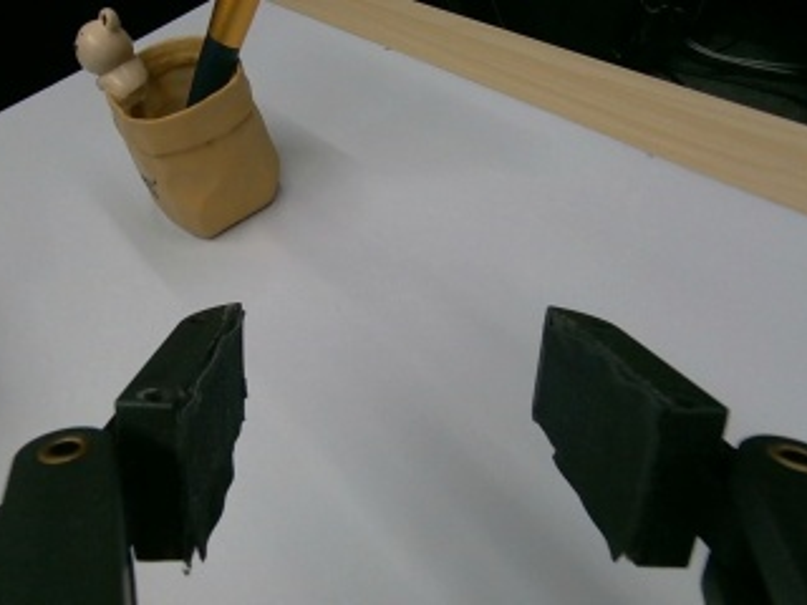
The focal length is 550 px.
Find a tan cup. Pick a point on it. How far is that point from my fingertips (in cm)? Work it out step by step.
Where the fingertips would meet: at (380, 334), depth: about 11.2 cm
Tan cup: at (203, 147), depth: about 26.6 cm
Forward = object depth - fingertip depth = 26.6 - 11.2 = 15.4 cm
Right of the fingertips: about -7.4 cm
Down from the fingertips: about -8.2 cm
Straight-line distance = sqrt(forward^2 + right^2 + down^2) = sqrt(15.4^2 + (-7.4)^2 + (-8.2)^2) = 19.0 cm
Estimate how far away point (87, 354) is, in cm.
27.4
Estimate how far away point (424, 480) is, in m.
0.208
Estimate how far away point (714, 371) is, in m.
0.214
